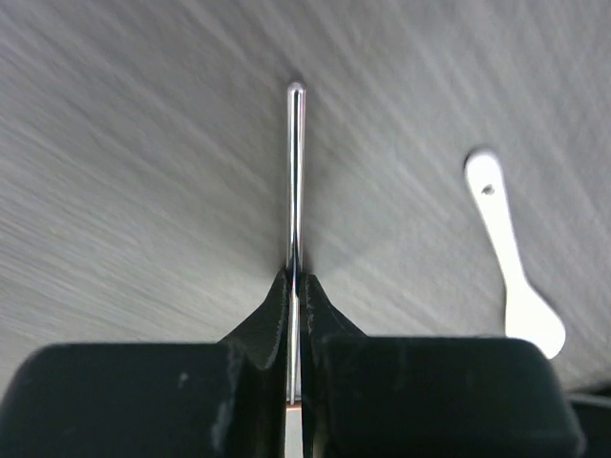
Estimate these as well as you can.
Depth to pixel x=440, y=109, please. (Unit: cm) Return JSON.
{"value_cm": 10.8}
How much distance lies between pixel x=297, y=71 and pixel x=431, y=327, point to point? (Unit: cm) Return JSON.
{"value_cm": 14.2}
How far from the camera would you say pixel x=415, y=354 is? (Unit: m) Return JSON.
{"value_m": 0.033}
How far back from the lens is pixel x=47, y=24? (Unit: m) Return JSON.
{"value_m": 0.086}
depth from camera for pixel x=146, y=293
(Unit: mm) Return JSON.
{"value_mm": 153}
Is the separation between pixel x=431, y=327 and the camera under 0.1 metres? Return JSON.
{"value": false}
